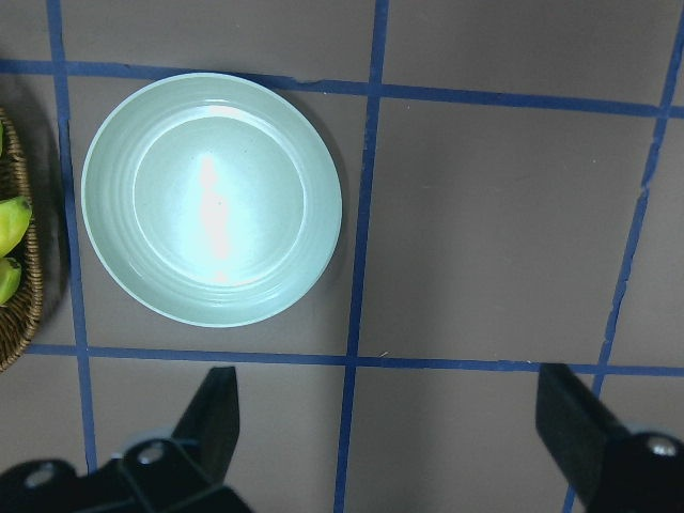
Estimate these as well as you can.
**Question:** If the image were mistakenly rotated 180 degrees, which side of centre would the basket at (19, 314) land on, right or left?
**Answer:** right

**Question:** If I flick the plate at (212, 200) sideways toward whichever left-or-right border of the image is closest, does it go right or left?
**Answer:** left

